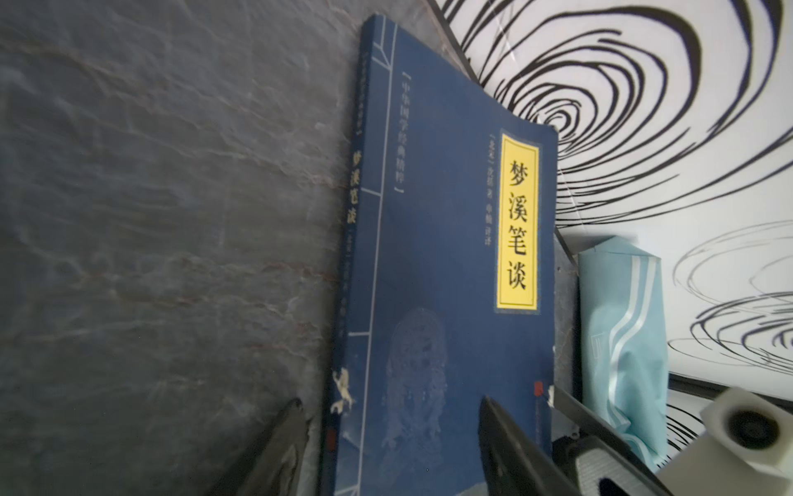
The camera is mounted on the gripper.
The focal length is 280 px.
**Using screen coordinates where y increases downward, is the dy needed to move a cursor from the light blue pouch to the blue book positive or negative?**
negative

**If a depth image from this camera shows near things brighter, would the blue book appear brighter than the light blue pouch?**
yes

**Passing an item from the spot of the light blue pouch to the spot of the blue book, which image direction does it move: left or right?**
left

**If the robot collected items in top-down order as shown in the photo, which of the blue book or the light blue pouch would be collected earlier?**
the blue book

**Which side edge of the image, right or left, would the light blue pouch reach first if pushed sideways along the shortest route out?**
right

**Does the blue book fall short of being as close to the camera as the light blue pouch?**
no

